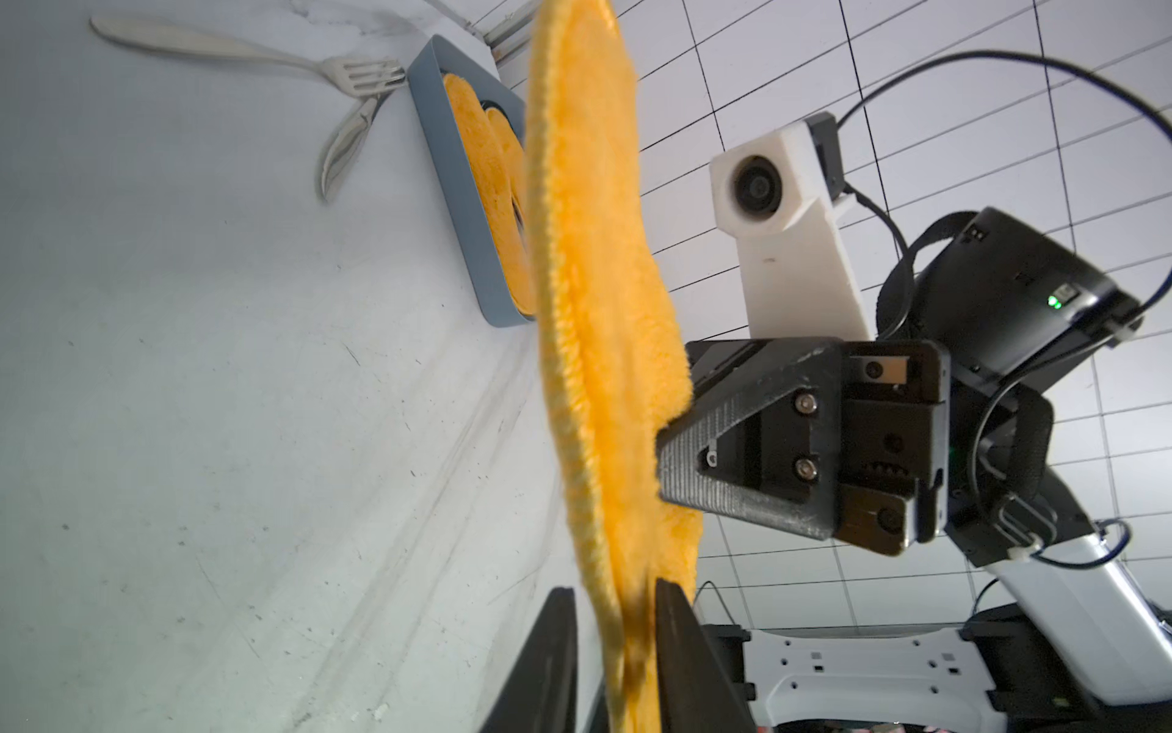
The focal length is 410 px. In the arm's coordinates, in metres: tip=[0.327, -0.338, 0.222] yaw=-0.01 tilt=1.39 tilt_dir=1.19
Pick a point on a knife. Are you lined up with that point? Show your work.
Knife: pixel (348, 141)
Going straight down, the gripper lands at: (163, 659)
Offset right in the picture: about -0.061 m (measured in the arm's xy plane; from this camera angle, the point appears right of the landing spot)
Offset up in the picture: about 0.303 m
Picture right, in the arm's axes = (cos(yaw), sin(yaw)) = (cos(-0.01), sin(-0.01)) = (1.000, -0.010)
Picture up, in the arm's axes = (-sin(yaw), cos(yaw)) = (0.010, 1.000)
Move = offset right * picture right + offset up * picture up = -0.061 * (1.000, -0.010) + 0.303 * (0.010, 1.000) = (-0.058, 0.304) m
Target = tip + move = (0.327, -0.338) + (-0.058, 0.304) = (0.269, -0.034) m
Length of the move = sqrt((-0.058)^2 + 0.304^2) = 0.309 m
Lined up (within 0.02 m)? 0.309 >= 0.02, so no
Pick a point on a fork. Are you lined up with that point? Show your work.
Fork: pixel (364, 77)
Going straight down, the gripper lands at: (163, 659)
Offset right in the picture: about -0.080 m (measured in the arm's xy plane; from this camera angle, the point appears right of the landing spot)
Offset up in the picture: about 0.370 m
Picture right, in the arm's axes = (cos(yaw), sin(yaw)) = (cos(-0.01), sin(-0.01)) = (1.000, -0.010)
Picture up, in the arm's axes = (-sin(yaw), cos(yaw)) = (0.010, 1.000)
Move = offset right * picture right + offset up * picture up = -0.080 * (1.000, -0.010) + 0.370 * (0.010, 1.000) = (-0.076, 0.371) m
Target = tip + move = (0.327, -0.338) + (-0.076, 0.371) = (0.251, 0.033) m
Length of the move = sqrt((-0.076)^2 + 0.371^2) = 0.379 m
Lined up (within 0.02 m)? 0.379 >= 0.02, so no
